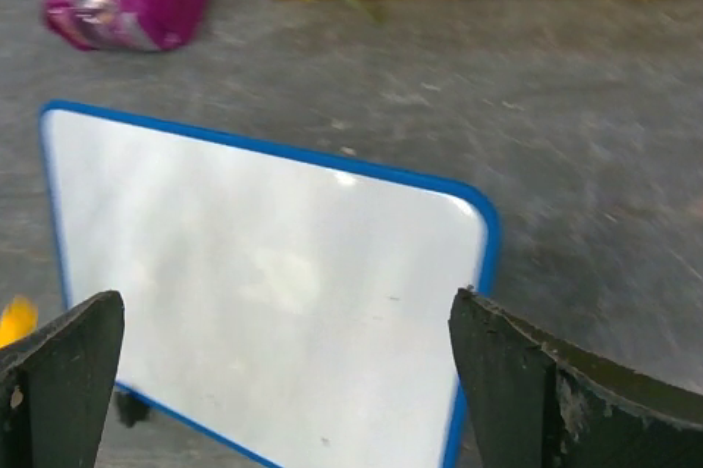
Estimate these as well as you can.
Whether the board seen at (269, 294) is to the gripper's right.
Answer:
no
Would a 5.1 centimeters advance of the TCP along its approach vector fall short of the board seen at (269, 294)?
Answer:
yes
